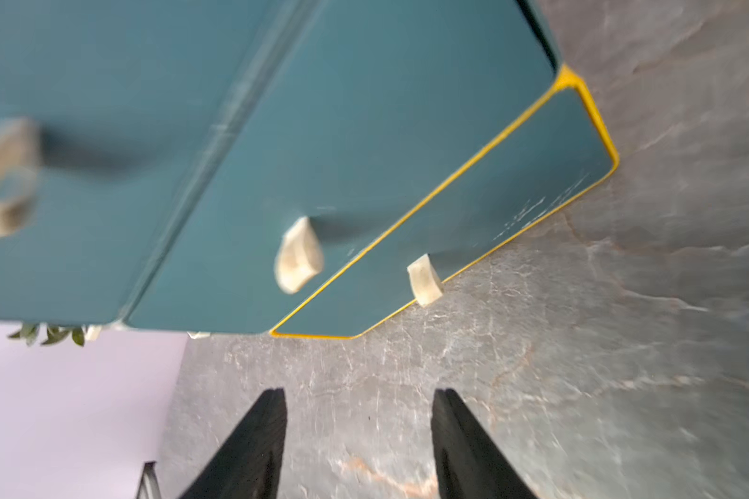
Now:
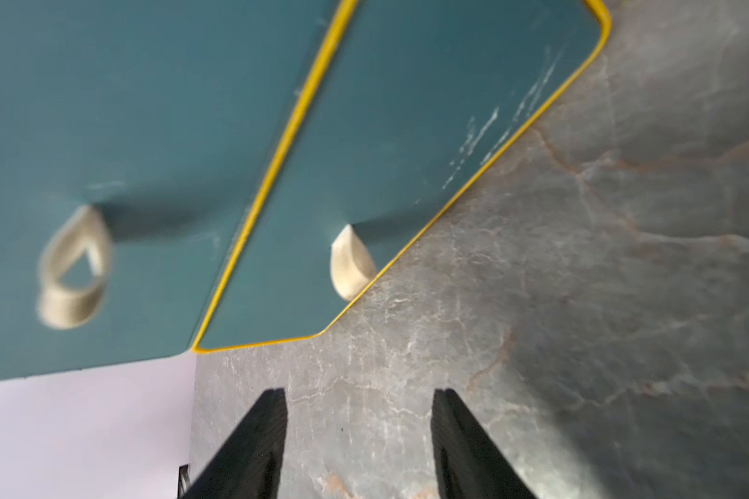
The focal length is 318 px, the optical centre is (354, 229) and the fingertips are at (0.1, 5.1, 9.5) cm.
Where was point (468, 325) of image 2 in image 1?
[498, 339]
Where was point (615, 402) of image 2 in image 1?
[600, 393]
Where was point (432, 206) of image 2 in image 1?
[482, 249]
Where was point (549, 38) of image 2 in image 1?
[584, 165]
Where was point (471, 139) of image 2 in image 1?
[523, 212]
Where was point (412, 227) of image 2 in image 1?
[462, 262]
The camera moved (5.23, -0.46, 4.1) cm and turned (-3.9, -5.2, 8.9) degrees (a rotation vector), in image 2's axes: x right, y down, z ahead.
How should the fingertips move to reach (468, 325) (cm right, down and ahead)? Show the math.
In image 1: (498, 339)
Lens distortion: small
Corrected for the turn = (498, 339) rotated by (3.9, 5.2, -8.9) degrees = (545, 294)
Disparity in x = 545 - 468 = 77 px
Pixels from centre = 545 - 354 = 191 px
Depth = (focal length × move right - pixels from centre × move ahead) / disparity = (318 × 5.23 - 191 × 4.1) / 77 = (1663.14 - 783.1) / 77 = 880.04 / 77 = 11.4 cm
Right of the camera ≈ 4.1 cm
Down from the camera ≈ 3.2 cm
From the fingertips = (right, down, depth) - fingertips = (4.1, 3.2, 11.4) - (0.1, 5.1, 9.5) = (4.0, -1.9, 1.9) cm
Between the fingers? no
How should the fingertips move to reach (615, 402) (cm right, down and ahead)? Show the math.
In image 1: (600, 393)
Lens distortion: small
Corrected for the turn = (600, 393) rotated by (3.9, 5.2, -8.9) degrees = (664, 335)
Disparity in y = 335 - 402 = -67 px
Pixels from centre = 335 - 229 = 106 px
Depth = (focal length × move down - pixels from centre × move ahead) / disparity = (318 × (-0.46) - 106 × 4.1) / (-67) = (-146.28 - 434.6) / (-67) = -580.88 / (-67) = 8.7 cm
Right of the camera ≈ 7.1 cm
Down from the camera ≈ 4.4 cm
From the fingertips = (right, down, depth) - fingertips = (7.1, 4.4, 8.7) - (0.1, 5.1, 9.5) = (7.0, -0.7, -0.8) cm
Between the fingers? no
